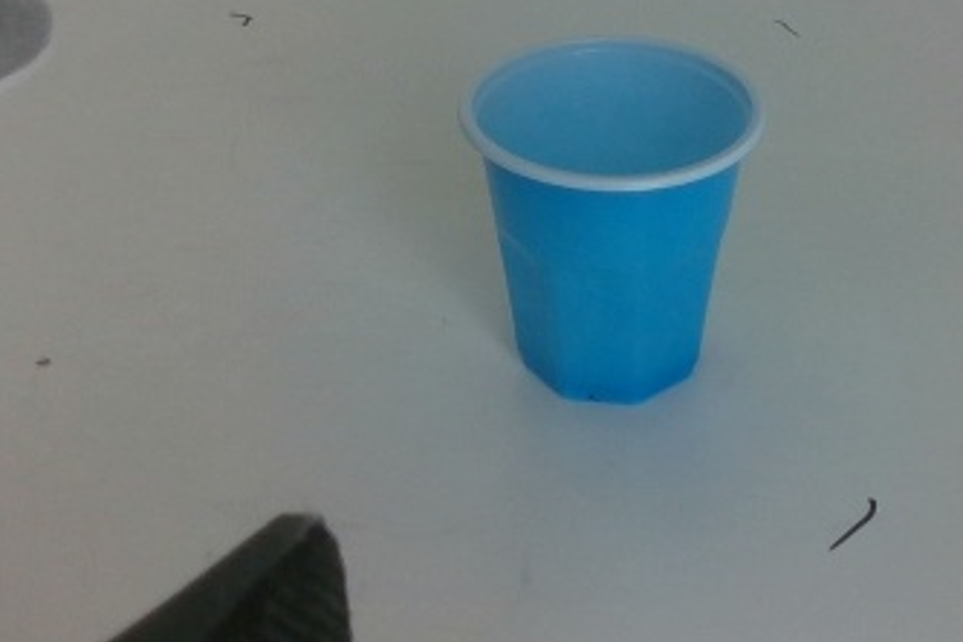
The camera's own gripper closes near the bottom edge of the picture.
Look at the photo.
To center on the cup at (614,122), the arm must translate left.
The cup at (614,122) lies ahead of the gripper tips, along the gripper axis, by 9 in.
